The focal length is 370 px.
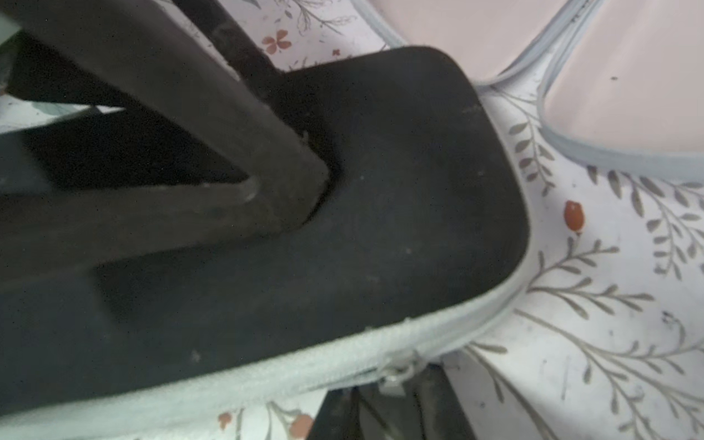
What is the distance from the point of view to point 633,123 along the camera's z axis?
4.45 inches

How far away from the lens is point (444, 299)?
7.9cm

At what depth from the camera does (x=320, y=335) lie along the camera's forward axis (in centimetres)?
8.0

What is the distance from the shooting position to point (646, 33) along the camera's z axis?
12.4 centimetres

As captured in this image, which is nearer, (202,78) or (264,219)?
(202,78)

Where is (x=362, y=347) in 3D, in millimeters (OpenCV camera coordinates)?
(3, 24, 81)

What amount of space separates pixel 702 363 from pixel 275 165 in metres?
0.115

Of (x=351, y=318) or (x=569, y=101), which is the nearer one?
(x=351, y=318)

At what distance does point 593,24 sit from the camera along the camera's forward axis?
4.92 inches

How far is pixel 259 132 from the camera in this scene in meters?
0.068

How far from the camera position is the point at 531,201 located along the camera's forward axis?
0.380ft

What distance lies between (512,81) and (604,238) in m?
0.063

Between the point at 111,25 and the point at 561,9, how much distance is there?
0.152 meters

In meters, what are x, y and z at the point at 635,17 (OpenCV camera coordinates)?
(0.111, -0.073, 0.127)

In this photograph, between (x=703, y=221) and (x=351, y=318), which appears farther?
(x=703, y=221)

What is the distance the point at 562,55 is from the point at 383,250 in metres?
0.107

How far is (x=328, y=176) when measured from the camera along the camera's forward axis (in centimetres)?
8.3

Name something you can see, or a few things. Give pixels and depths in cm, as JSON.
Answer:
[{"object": "black sleeve", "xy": [382, 225], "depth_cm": 8.2}]
